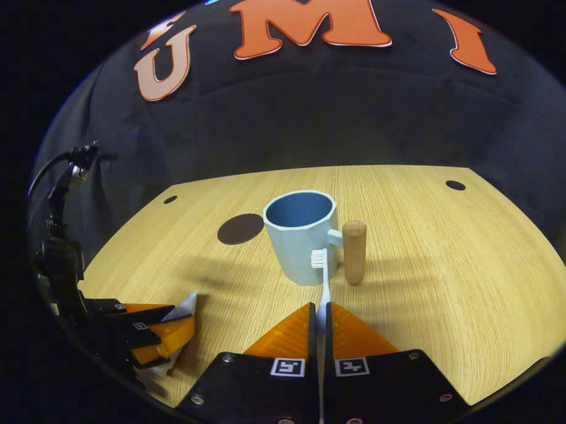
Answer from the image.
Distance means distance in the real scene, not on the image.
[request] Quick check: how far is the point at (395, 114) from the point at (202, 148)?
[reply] 53.7 centimeters
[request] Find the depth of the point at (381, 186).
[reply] 37.4 centimeters
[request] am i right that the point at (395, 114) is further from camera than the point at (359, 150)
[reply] No
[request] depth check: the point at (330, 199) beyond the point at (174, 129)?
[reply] No
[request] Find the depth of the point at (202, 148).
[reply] 54.6 centimeters
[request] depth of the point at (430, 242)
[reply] 21.6 centimeters
